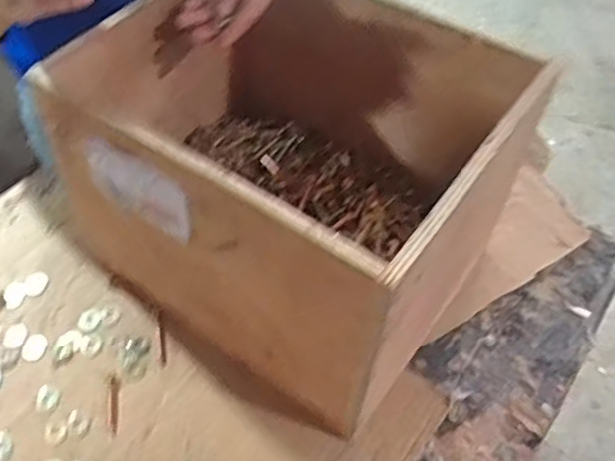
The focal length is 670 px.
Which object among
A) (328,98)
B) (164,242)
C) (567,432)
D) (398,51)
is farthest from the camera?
(567,432)

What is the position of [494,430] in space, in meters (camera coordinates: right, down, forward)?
(0.160, 0.172, 0.593)

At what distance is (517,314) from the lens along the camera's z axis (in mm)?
668

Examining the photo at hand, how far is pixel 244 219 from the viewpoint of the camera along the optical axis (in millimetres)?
436

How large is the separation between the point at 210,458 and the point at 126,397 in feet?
0.312

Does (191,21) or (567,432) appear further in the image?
(567,432)

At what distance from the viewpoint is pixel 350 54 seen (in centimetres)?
62.8

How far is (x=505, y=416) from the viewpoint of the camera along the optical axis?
0.601 metres

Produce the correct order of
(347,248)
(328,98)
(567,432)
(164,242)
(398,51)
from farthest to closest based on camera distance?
(567,432) > (328,98) > (398,51) > (164,242) > (347,248)

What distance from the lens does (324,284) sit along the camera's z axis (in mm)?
427

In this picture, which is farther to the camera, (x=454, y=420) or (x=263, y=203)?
(x=454, y=420)

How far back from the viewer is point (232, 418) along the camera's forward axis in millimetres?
577

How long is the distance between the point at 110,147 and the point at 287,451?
0.290 m

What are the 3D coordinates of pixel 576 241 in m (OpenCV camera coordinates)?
(0.278, 0.011, 0.719)

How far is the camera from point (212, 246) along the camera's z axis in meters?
0.488

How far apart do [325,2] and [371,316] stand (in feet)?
1.050

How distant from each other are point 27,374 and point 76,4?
0.334 m

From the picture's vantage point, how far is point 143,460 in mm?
553

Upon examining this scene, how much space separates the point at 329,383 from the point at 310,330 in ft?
0.209

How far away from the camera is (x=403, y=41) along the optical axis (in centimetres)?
58.4

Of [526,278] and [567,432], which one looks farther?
[567,432]

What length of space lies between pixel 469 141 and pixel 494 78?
0.260 feet

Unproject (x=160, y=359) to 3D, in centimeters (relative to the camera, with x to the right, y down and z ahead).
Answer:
(-13.5, 11.9, 60.9)
